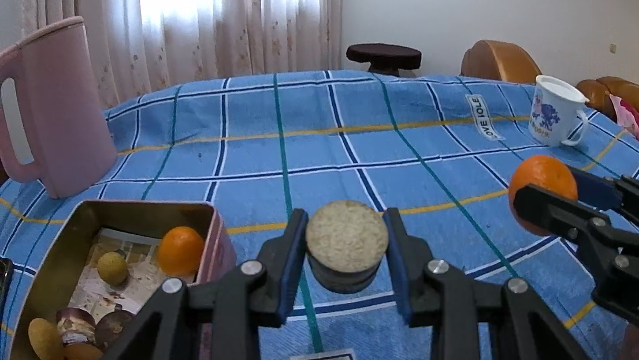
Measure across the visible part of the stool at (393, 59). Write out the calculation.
Actual span ≈ 57.5 cm
Opposite edges: (346, 53), (420, 63)
Apparent span = sqrt((420 - 346)^2 + (63 - 53)^2) = 75 px
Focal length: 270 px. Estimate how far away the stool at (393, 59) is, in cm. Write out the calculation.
Distance = focal length * actual span / apparent span = 270 * 57.5 / 75 = 207.0 cm
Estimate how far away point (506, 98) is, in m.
0.415
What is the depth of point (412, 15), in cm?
217.8
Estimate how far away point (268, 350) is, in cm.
12.0
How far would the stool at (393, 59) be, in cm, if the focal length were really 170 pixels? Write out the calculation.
Distance = focal length * actual span / apparent span = 170 * 57.5 / 75 = 130.3 cm
